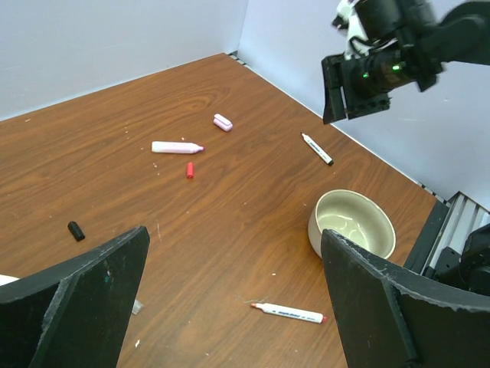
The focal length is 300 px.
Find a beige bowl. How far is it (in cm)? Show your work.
Location: (352, 223)
Endpoints: (308, 222), (392, 224)
Size in pixels = √((392 - 308)² + (224 - 222)²) = 84 px
True size ≈ 14.8 cm
Depth = focal length × true size / size in pixels = 300 × 14.8 / 84 = 52.9 cm
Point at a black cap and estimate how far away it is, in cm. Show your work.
Location: (76, 230)
Endpoints: (70, 221), (81, 240)
Size in pixels = √((81 - 70)² + (240 - 221)²) = 22 px
True size ≈ 3.4 cm
Depth = focal length × true size / size in pixels = 300 × 3.4 / 22 = 46.4 cm
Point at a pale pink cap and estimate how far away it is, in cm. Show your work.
Location: (223, 122)
Endpoints: (213, 117), (231, 129)
Size in pixels = √((231 - 213)² + (129 - 117)²) = 22 px
True size ≈ 4.8 cm
Depth = focal length × true size / size in pixels = 300 × 4.8 / 22 = 65.5 cm
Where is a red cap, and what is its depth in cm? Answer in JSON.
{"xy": [189, 169], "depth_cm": 55.8}
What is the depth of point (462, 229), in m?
0.64
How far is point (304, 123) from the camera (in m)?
0.76
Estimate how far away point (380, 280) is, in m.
0.09
